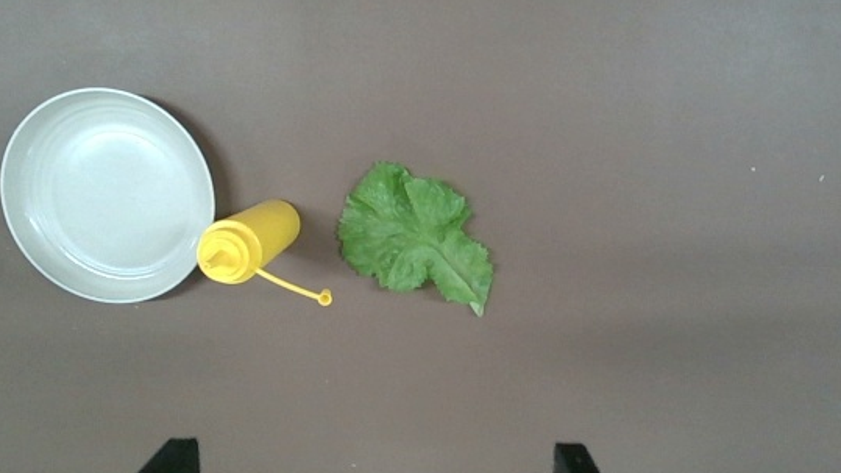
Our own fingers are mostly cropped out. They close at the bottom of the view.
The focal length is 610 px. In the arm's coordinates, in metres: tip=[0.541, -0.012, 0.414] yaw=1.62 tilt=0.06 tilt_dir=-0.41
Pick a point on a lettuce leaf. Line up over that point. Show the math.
Lettuce leaf: pixel (403, 234)
Spot straight below the gripper: (417, 228)
Gap right in the picture ≈ -0.013 m
Gap up in the picture ≈ -0.006 m
Picture right, in the arm's axes = (cos(yaw), sin(yaw)) = (cos(1.62), sin(1.62)) = (-0.049, 0.999)
Picture up, in the arm's axes = (-sin(yaw), cos(yaw)) = (-0.999, -0.049)
Move = gap right × picture right + gap up × picture up = -0.013 × (-0.049, 0.999) + (-0.006) × (-0.999, -0.049) = (0.007, -0.013) m
Target = tip + move = (0.541, -0.012) + (0.007, -0.013) = (0.548, -0.025) m
Distance to move = √(0.007² + (-0.013)²) = 0.015 m
Already lined up (within 0.02 m)? 0.015 < 0.02, so yes
